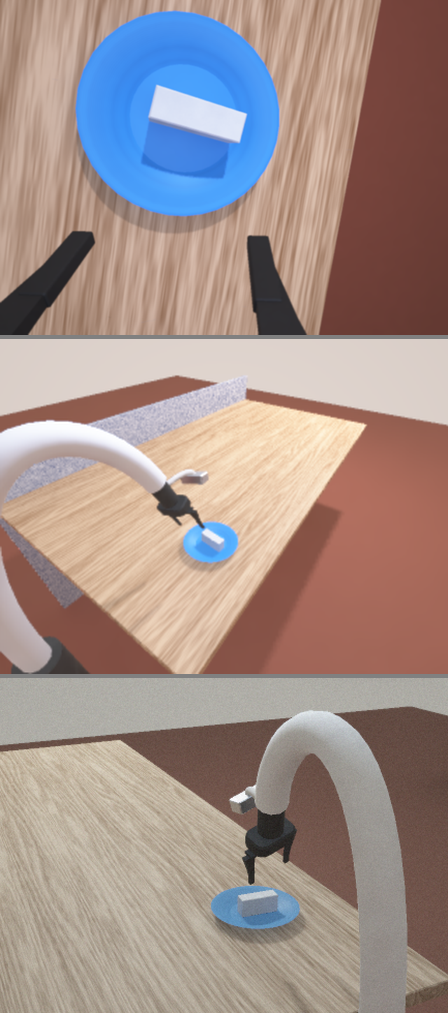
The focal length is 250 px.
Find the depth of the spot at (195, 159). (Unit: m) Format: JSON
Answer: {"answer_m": 0.233}
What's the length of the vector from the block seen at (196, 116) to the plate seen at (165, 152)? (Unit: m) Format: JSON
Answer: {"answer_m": 0.052}
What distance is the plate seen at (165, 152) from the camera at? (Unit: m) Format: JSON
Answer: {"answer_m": 0.226}
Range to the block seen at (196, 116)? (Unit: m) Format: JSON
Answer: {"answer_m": 0.193}
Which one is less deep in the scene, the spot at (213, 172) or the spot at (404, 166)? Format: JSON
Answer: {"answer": "spot at (213, 172)"}
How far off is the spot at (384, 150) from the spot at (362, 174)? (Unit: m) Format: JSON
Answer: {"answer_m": 0.168}
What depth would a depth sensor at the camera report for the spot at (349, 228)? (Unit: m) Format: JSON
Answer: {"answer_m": 1.177}
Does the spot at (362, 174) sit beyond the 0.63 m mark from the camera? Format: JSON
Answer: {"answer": true}
